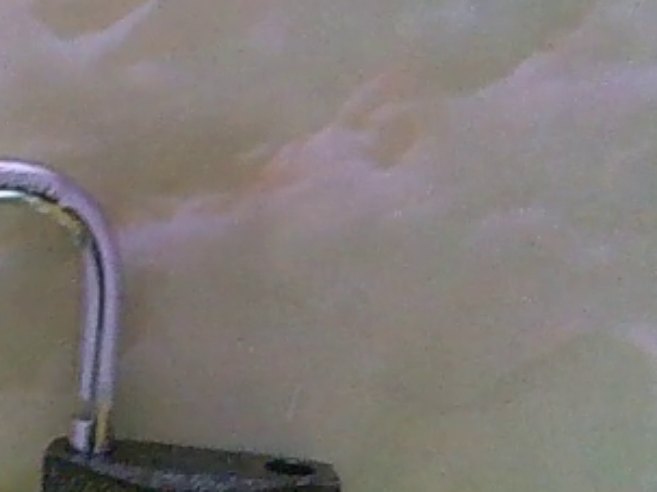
- From this vantage point, how far off is point <467, 334> (cm)? Tell me briefly.
- Looks like 10.5 centimeters.
- If I'm looking through this camera, how far away is point <269, 330> (cm)? Tell me briefly.
- 9.9 centimeters.
- Give me the depth of point <408, 209>. Use cm. Tell me briefly.
- 10.2 centimeters from the camera.
- please estimate depth for point <406, 180>
Use cm. Tell me briefly.
- Approximately 10.2 centimeters.
- How far back from the lens is point <449, 20> (cm)? Tell me briefly.
- Close to 10.3 centimeters.
- Camera-to-point <3, 202> range (cm)? Tell me briefly.
- Somewhere near 9.2 centimeters.
